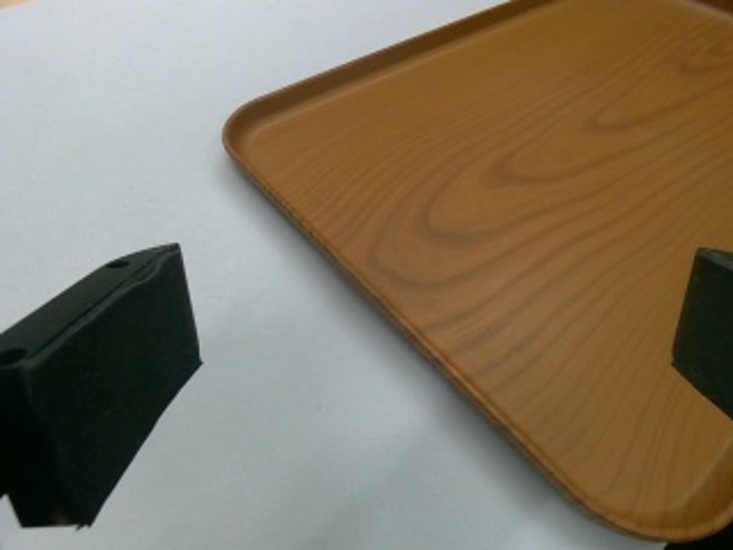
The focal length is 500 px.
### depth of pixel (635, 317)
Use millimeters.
187 mm.

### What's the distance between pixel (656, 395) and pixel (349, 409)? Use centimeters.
10.7 cm.

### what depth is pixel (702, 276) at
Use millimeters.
84 mm.

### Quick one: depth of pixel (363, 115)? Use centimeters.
27.5 cm.

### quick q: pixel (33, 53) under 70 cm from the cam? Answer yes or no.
Yes.

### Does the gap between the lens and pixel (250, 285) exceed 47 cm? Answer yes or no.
No.

